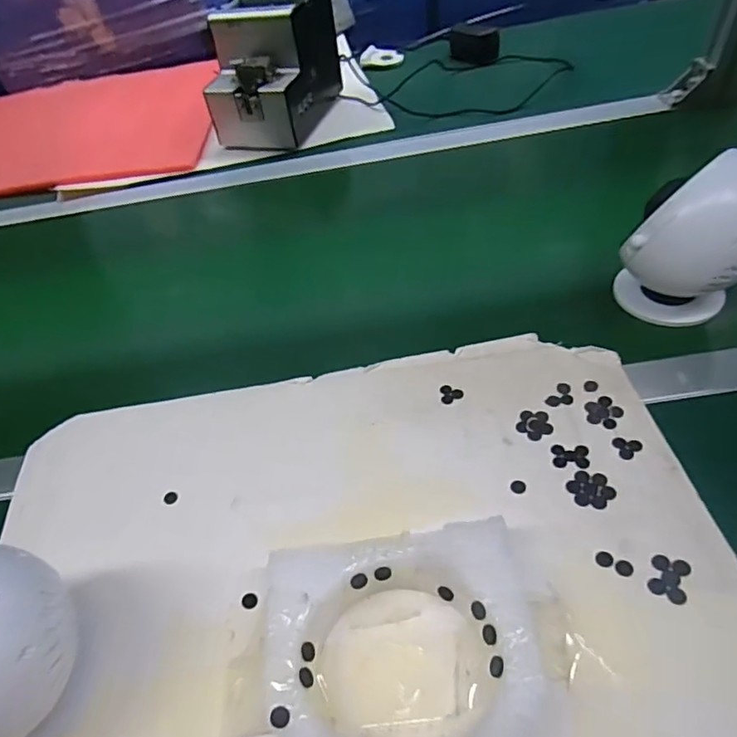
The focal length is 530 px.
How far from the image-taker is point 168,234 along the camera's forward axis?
1.135m

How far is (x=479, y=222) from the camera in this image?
4.191 feet

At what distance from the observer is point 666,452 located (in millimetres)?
384

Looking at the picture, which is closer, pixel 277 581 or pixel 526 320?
pixel 277 581

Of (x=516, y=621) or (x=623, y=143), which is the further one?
(x=623, y=143)

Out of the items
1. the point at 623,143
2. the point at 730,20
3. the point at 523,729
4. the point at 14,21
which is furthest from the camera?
the point at 623,143

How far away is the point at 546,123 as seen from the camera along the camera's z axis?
77.5cm

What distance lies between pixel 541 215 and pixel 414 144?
0.572 meters

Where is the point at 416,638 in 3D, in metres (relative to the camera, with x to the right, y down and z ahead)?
(0.029, 0.163, 0.310)

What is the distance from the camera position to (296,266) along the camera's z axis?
1.272 m

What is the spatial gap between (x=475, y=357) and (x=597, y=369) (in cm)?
9.5

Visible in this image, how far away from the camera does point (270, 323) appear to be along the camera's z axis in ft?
4.338

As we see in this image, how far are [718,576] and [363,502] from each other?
222mm

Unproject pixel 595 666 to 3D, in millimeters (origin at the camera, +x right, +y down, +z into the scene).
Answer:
(128, 168, 294)

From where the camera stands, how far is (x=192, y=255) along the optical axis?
3.879ft

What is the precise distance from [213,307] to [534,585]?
1.080 m

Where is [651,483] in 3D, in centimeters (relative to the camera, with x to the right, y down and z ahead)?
(19.2, 7.9, 36.9)

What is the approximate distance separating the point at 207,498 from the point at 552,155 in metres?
1.088

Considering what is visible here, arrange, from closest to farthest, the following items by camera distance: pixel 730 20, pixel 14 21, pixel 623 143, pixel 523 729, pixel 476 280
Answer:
pixel 523 729
pixel 730 20
pixel 14 21
pixel 623 143
pixel 476 280

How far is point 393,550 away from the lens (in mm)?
313

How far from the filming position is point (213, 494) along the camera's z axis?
0.392 meters

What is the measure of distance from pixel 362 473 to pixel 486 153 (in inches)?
39.41

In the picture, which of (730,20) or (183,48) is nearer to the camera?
(730,20)
